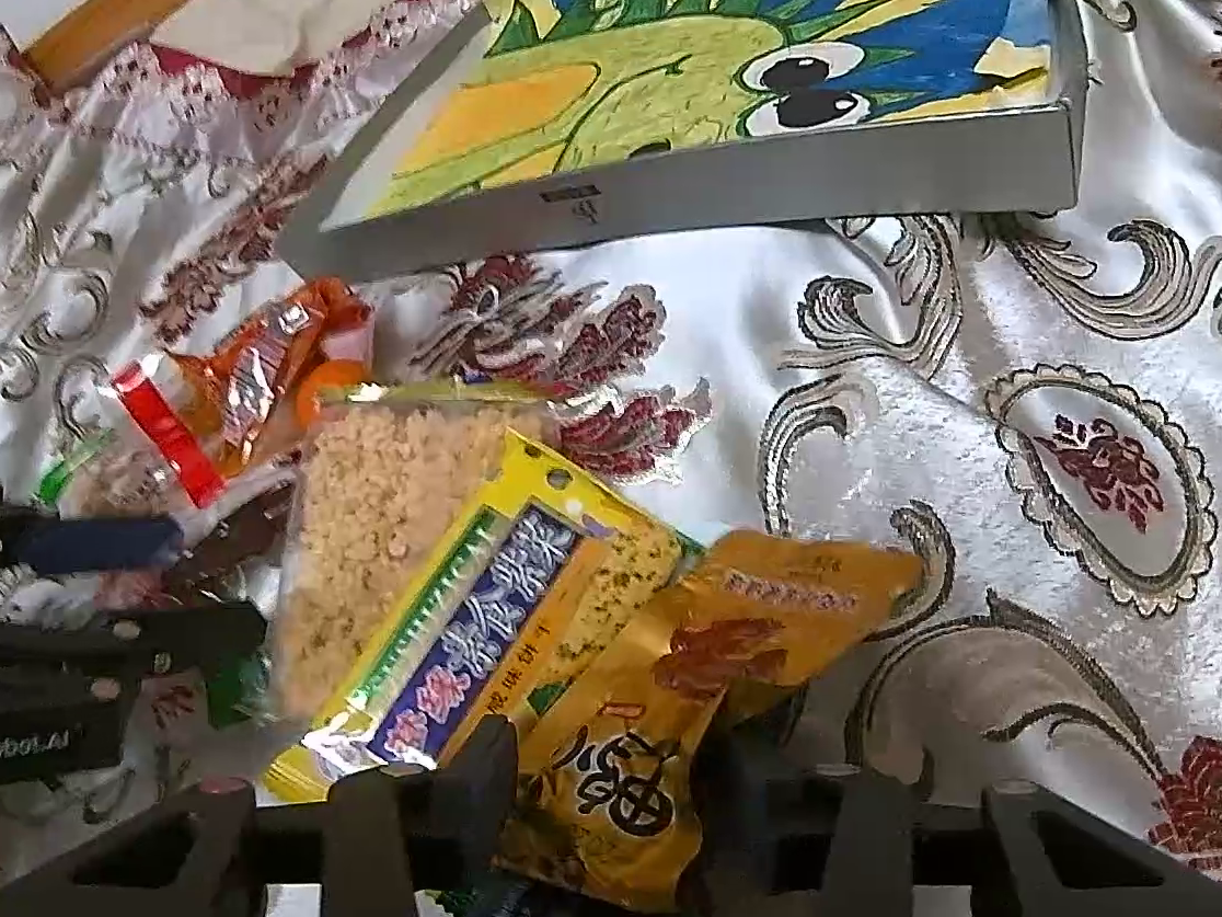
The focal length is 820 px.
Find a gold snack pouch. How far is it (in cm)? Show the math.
Pixel: (603, 821)
Endpoints: (554, 882), (806, 543)
Size in pixels = √((806 − 554)² + (882 − 543)²) = 422 px
Actual size ≈ 7.5 cm
Depth = focal length × actual size ÷ size in pixels = 820 × 7.5 ÷ 422 = 14.6 cm
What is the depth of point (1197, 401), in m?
0.179
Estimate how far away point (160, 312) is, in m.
0.443
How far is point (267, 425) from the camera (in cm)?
28.6
